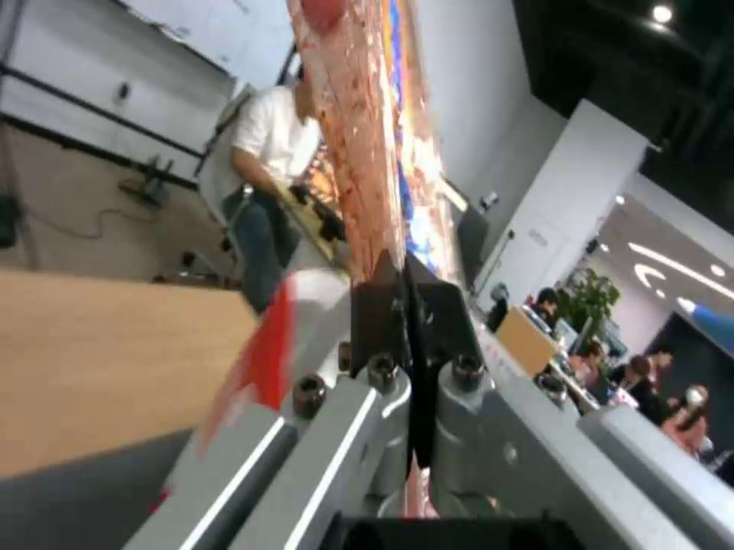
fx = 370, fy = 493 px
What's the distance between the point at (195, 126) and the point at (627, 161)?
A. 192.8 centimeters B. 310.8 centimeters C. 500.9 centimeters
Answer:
C. 500.9 centimeters
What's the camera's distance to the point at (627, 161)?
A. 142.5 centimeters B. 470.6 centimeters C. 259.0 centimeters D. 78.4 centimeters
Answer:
B. 470.6 centimeters
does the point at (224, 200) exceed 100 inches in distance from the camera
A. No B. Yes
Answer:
A. No
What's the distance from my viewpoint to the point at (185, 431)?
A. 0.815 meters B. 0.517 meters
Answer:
B. 0.517 meters
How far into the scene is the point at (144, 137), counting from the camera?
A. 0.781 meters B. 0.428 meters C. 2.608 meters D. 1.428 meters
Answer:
C. 2.608 meters
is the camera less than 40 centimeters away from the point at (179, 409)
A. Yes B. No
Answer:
B. No
